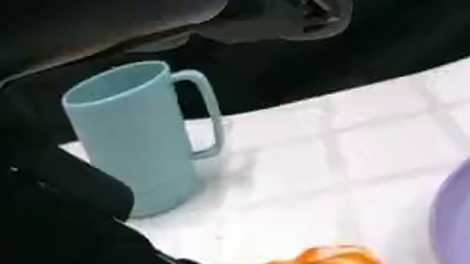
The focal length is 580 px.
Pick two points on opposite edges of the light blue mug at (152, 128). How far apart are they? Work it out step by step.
Real size ≈ 11.5 cm
Endpoints: (121, 65), (187, 198)
Size in the image = √((187 − 121)² + (198 − 65)²) = 148 px
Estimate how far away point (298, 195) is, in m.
0.404
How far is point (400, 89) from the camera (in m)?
0.518
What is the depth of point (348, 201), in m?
0.380
